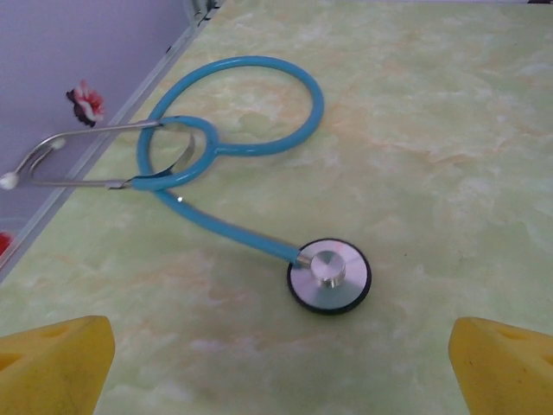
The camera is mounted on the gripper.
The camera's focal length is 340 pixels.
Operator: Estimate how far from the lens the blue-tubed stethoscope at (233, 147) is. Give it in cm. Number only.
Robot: 23.5
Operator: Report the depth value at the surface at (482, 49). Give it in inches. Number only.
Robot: 11.6
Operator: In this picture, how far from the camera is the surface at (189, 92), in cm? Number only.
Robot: 30.8
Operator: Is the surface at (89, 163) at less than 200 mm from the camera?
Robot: no
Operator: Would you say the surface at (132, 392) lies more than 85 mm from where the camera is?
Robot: yes
